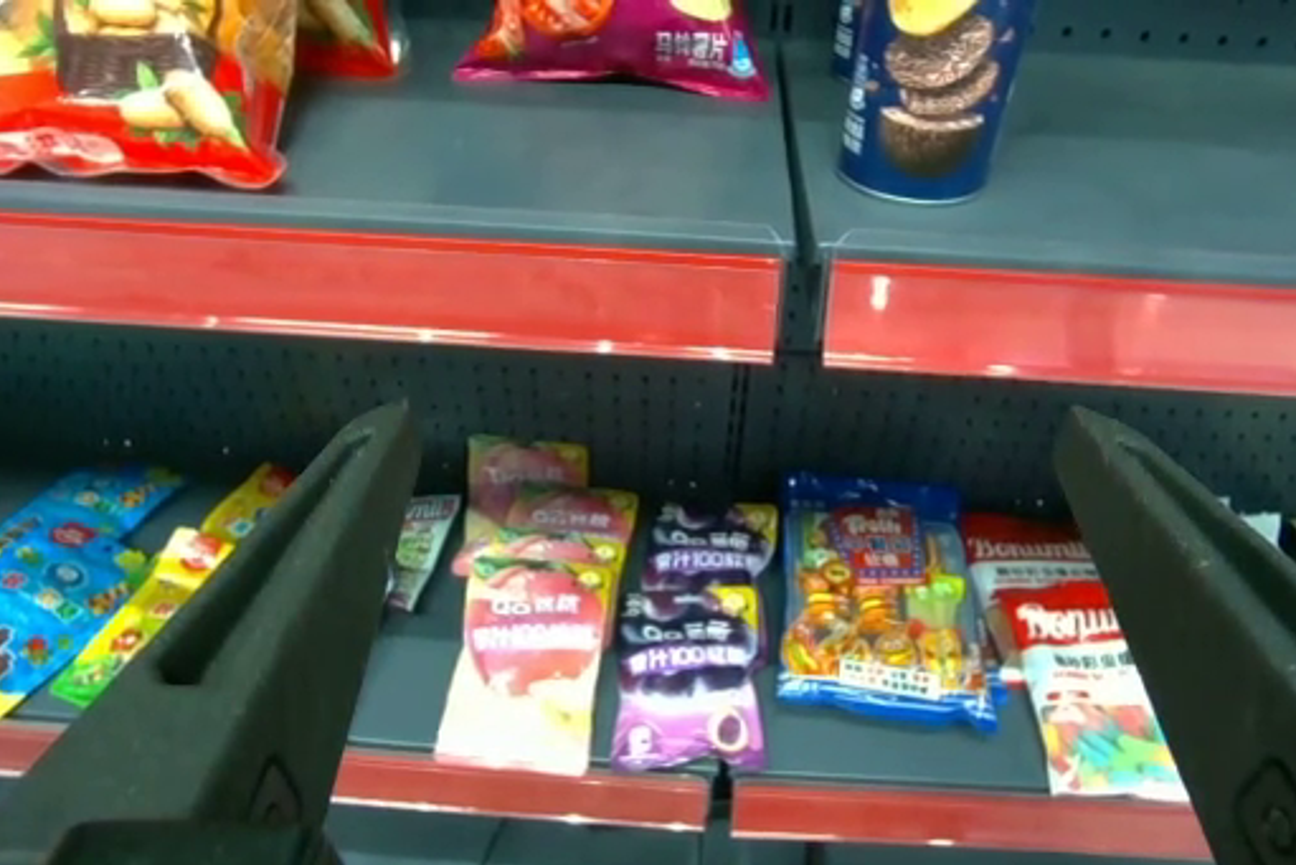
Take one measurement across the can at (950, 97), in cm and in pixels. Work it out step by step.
Physical size ≈ 6.2 cm
Edge pixels: (852, 81), (1005, 107)
Size in the image = √((1005 − 852)² + (107 − 81)²) = 155 px
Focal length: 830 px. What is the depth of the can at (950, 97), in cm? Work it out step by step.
Distance = focal length × physical size / size in the image = 830 × 6.2 / 155 = 33.2 cm
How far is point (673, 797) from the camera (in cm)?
59.0
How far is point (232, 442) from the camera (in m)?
0.78
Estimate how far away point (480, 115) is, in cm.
40.6
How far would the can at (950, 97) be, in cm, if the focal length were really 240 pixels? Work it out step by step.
Distance = focal length × physical size / size in the image = 240 × 6.2 / 155 = 9.6 cm
